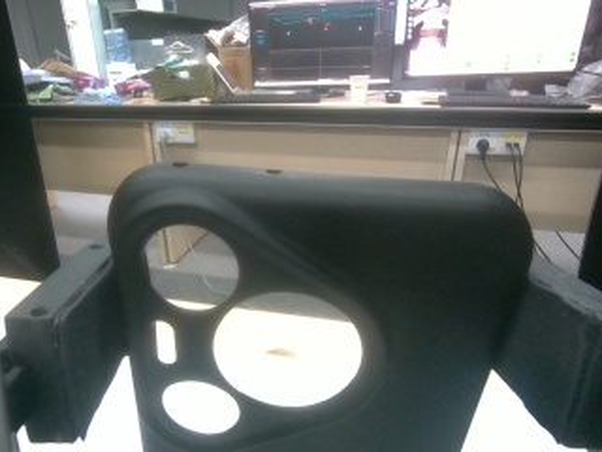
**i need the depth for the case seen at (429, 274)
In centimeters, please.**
Around 8.0 cm.

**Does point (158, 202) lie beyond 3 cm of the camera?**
Yes.

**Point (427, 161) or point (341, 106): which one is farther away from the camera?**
Point (427, 161).

